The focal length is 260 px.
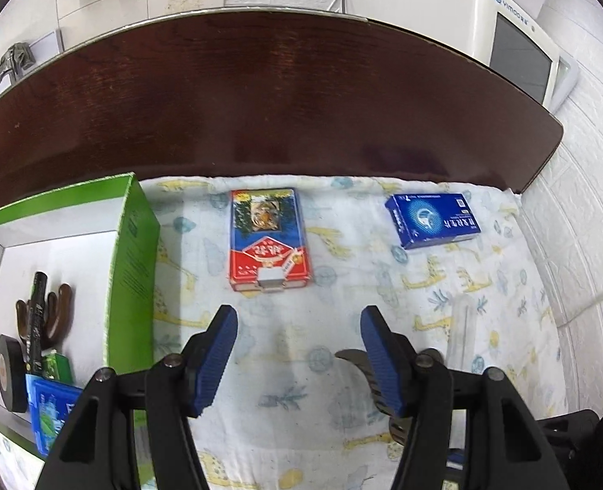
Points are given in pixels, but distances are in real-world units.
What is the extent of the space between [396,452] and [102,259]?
0.290 metres

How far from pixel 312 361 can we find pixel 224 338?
92mm

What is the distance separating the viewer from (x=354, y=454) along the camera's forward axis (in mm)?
134

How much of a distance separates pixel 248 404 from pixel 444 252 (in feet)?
0.739

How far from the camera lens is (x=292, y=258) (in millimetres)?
188

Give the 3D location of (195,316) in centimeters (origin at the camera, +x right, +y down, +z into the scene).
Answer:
(-7.8, 5.2, 17.1)

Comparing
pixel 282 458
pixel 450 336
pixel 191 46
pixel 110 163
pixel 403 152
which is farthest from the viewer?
pixel 403 152

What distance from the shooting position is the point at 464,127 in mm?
190

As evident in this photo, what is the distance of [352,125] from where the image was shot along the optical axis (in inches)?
7.22

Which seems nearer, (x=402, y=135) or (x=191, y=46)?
(x=191, y=46)

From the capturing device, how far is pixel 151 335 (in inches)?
6.09

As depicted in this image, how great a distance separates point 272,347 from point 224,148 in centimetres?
15.3

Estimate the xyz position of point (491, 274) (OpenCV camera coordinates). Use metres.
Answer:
(0.214, 0.033, 0.228)

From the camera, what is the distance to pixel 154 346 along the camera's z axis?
0.154 metres

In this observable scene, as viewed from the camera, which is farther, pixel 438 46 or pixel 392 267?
pixel 392 267

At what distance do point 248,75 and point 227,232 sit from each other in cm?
12.6

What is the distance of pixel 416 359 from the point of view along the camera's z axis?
7.3 centimetres

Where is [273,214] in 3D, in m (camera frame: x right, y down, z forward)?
(-0.023, -0.024, 0.204)

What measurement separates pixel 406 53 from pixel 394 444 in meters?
0.282

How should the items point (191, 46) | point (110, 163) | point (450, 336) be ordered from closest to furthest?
point (191, 46) < point (110, 163) < point (450, 336)

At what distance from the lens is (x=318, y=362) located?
16.8 cm

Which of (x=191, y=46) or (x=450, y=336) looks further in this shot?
(x=450, y=336)

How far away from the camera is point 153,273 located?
0.177 metres
